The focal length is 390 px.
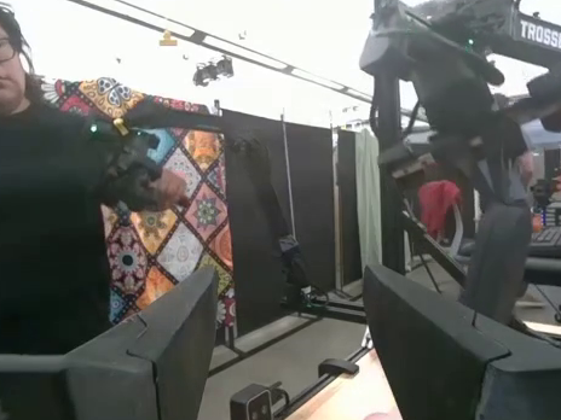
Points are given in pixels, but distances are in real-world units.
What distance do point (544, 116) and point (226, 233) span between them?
2.514 m

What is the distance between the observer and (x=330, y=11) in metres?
3.552

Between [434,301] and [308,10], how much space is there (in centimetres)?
376.1

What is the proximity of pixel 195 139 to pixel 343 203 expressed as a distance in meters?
1.657

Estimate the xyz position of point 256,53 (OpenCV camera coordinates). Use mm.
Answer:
(-198, -1279, 3204)

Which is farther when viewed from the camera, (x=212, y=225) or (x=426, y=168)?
(x=212, y=225)

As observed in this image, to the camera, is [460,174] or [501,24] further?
[501,24]

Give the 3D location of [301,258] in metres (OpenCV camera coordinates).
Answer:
(0.049, 0.119, 0.962)

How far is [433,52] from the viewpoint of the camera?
38.6 centimetres

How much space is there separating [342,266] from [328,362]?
3091 mm

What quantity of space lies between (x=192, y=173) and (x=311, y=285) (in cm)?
174.9

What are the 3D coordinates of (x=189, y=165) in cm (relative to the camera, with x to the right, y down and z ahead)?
(-59.3, -28.5, 251.4)

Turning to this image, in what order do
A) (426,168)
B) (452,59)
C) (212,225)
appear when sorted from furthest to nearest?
(212,225) > (426,168) > (452,59)

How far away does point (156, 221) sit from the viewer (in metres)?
2.299

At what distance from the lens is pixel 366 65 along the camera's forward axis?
0.426 metres

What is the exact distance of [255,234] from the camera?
10.070ft

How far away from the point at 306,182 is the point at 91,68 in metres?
1.976

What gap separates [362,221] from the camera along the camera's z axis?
12.448 feet

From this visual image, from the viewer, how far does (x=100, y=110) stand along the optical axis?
201.8cm

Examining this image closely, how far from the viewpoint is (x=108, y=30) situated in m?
2.149

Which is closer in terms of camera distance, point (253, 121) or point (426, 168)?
point (426, 168)

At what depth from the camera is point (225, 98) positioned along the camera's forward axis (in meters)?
2.941

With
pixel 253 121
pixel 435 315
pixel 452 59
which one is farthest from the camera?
pixel 253 121
